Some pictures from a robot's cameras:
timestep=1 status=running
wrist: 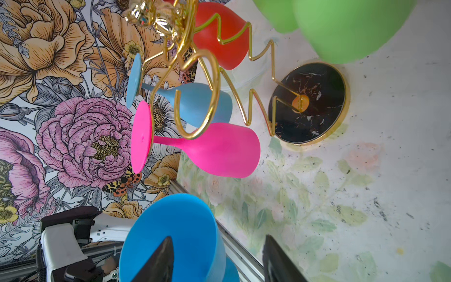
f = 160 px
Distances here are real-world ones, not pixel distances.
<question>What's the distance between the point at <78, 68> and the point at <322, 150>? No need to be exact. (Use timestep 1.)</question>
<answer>77 centimetres</answer>
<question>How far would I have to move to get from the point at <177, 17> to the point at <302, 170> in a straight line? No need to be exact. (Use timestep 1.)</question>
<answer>32 centimetres</answer>
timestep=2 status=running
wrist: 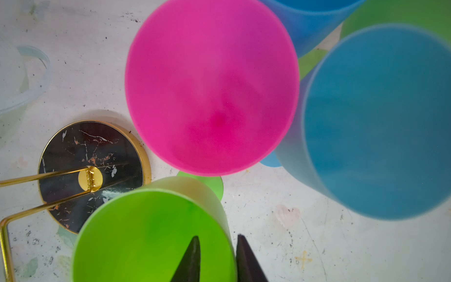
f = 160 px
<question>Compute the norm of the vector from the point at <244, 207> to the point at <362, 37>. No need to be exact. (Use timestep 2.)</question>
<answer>21 centimetres</answer>
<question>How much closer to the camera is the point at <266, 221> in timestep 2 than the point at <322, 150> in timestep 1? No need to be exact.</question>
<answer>8 centimetres</answer>
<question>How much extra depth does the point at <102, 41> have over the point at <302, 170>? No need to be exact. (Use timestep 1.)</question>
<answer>24 centimetres</answer>
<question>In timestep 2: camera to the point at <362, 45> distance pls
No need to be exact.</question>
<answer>9 centimetres</answer>
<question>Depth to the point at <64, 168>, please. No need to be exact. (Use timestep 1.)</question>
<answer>56 centimetres</answer>
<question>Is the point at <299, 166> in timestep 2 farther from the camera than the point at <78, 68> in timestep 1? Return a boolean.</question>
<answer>False</answer>
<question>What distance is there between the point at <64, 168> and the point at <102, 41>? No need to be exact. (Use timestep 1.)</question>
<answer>45 centimetres</answer>
